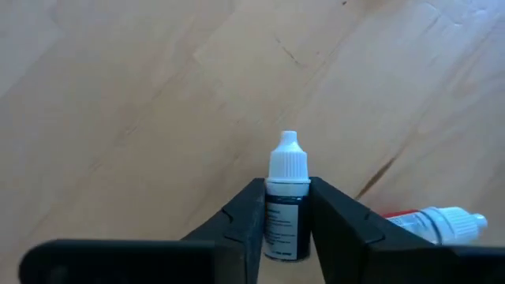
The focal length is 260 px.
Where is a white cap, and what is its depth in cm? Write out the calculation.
Location: (288, 162)
Edges: (270, 156), (307, 156)
Apparent size = 307 - 270 = 37 px
Real size: about 1.5 cm
Depth = focal length * real size / apparent size = 260 * 1.5 / 37 = 10.5 cm
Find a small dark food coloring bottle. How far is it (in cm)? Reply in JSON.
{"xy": [286, 207], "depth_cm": 9.4}
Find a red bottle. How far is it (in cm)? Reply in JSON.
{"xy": [430, 222], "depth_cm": 10.0}
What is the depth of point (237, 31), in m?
0.117
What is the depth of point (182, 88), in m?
0.112
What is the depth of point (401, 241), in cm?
5.7
